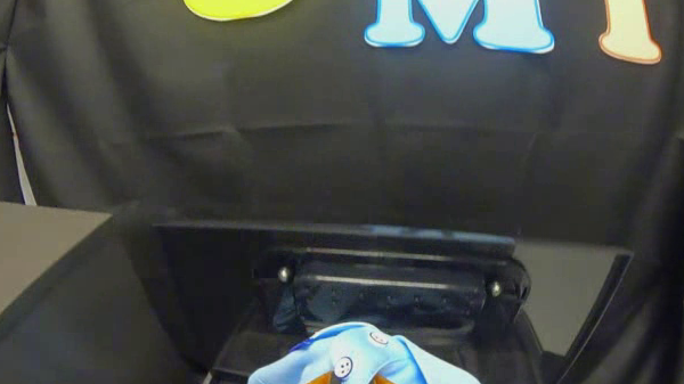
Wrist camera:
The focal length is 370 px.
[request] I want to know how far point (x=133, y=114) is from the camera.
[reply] Close to 0.748 m.
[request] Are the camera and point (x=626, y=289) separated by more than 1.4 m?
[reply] No
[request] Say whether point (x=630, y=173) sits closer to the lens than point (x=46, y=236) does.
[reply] No
